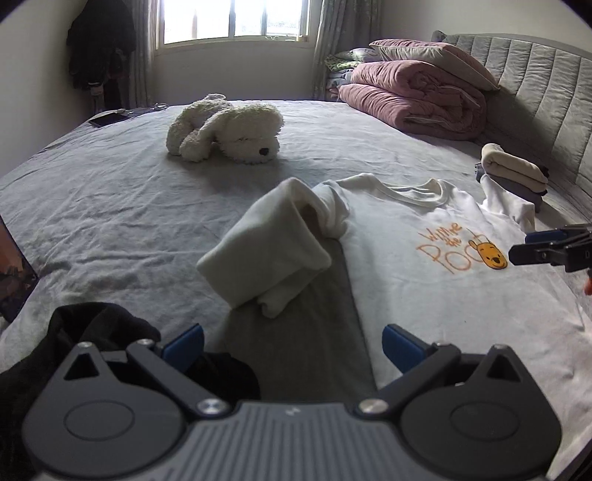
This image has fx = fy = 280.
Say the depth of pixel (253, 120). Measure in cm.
about 43.7 cm
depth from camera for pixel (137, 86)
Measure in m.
about 1.702 m
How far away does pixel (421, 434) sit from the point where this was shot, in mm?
about 47 mm
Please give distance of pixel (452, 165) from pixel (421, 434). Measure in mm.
about 725 mm
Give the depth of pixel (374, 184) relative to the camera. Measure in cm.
about 39.9 cm
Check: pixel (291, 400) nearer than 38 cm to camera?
yes
